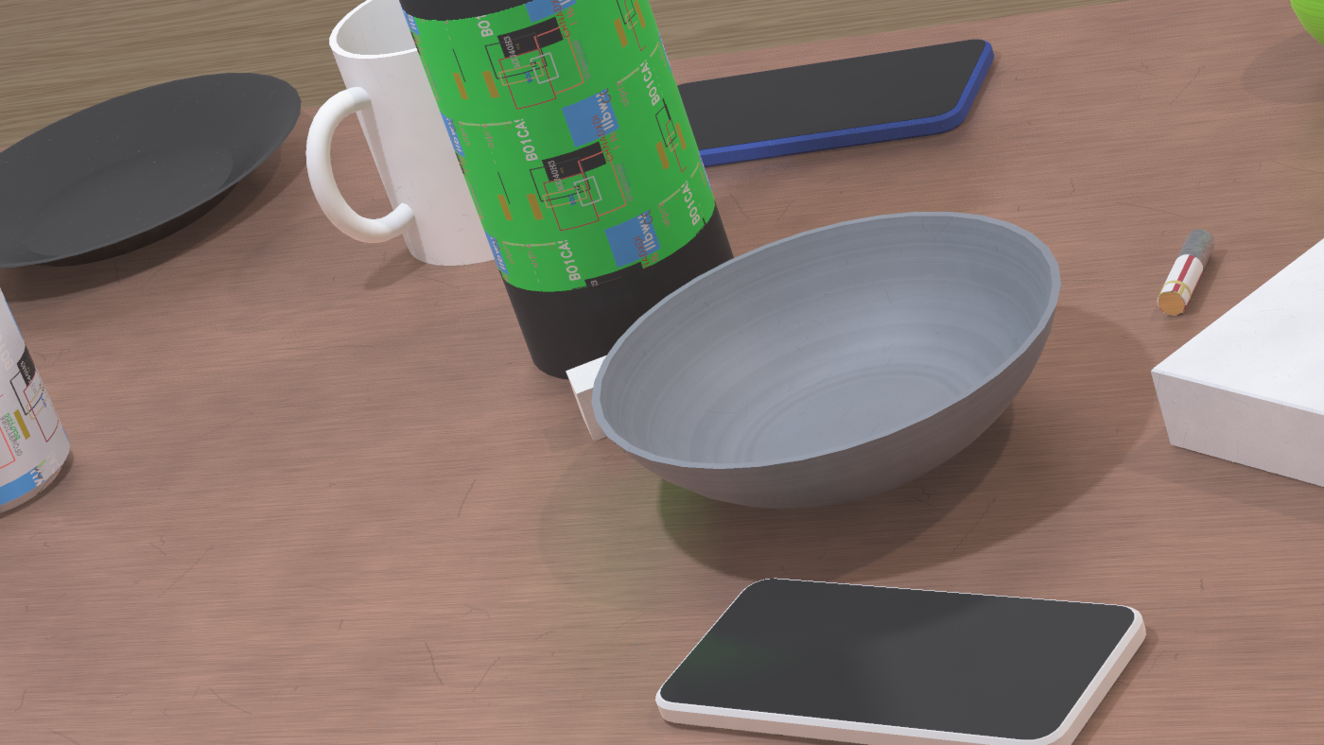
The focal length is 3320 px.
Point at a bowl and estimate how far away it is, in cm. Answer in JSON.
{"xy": [832, 359], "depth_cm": 120.8}
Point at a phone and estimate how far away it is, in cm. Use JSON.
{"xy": [902, 666], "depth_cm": 102.0}
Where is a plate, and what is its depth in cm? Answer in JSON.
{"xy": [137, 166], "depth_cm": 160.5}
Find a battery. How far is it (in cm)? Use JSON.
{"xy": [1186, 272], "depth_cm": 118.0}
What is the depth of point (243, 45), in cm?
436.9
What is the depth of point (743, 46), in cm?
384.1
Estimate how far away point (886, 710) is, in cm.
100.2
